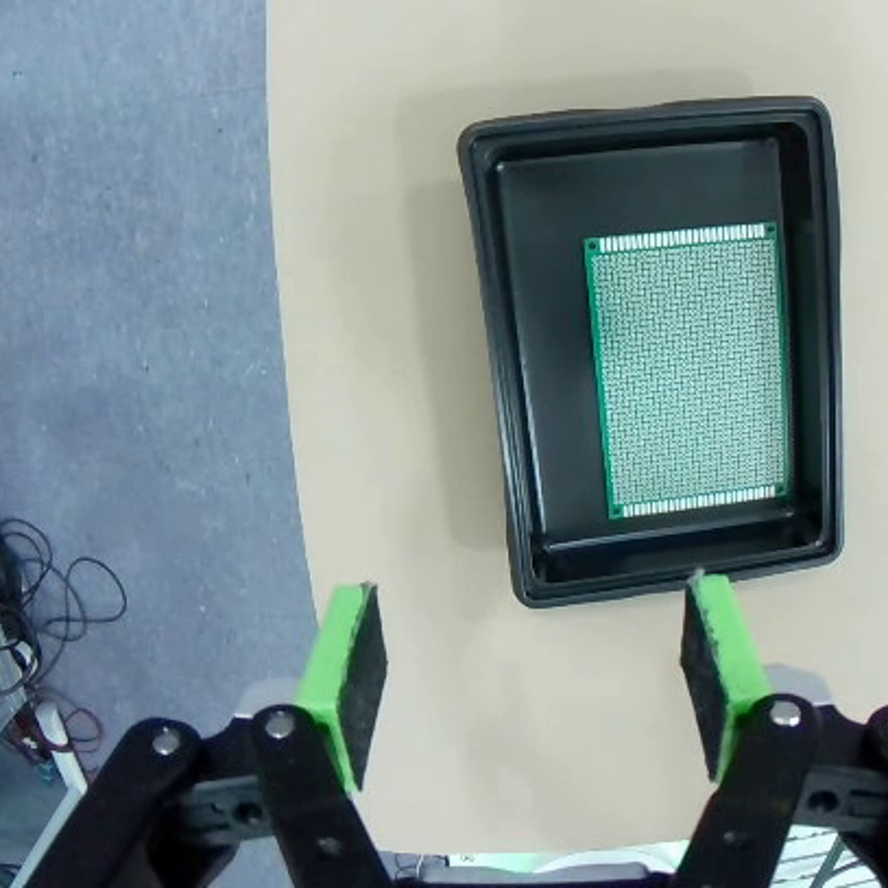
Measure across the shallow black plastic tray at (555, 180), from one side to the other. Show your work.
Physical size ~ 13.4 cm
Edges: (492, 366), (838, 323)
Apparent size = sqrt((838 - 492)**2 + (366 - 323)**2) = 349 px
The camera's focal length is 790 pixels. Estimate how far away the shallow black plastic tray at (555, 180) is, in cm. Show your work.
Depth = focal length * physical size / apparent size = 790 * 13.4 / 349 = 30.3 cm
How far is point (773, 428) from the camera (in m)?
0.327
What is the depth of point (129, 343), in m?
1.184
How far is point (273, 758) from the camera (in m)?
0.090
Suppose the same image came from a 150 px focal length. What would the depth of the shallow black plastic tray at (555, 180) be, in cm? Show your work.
Depth = focal length * physical size / apparent size = 150 * 13.4 / 349 = 5.8 cm
